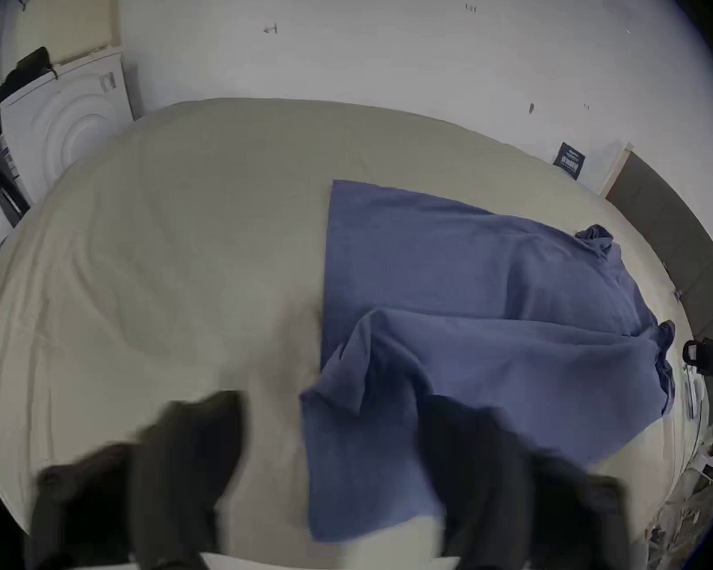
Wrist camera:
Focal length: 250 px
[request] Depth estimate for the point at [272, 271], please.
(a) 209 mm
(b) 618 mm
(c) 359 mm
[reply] (a)
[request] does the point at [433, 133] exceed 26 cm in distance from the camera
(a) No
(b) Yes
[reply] (b)
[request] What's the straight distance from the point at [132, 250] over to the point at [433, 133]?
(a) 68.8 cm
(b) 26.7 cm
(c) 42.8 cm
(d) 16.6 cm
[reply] (a)
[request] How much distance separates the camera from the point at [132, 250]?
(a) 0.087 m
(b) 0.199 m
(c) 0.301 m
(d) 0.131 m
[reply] (b)
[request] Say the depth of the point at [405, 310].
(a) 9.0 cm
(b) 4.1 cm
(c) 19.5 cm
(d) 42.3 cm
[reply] (c)
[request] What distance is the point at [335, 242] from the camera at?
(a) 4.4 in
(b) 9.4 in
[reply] (b)
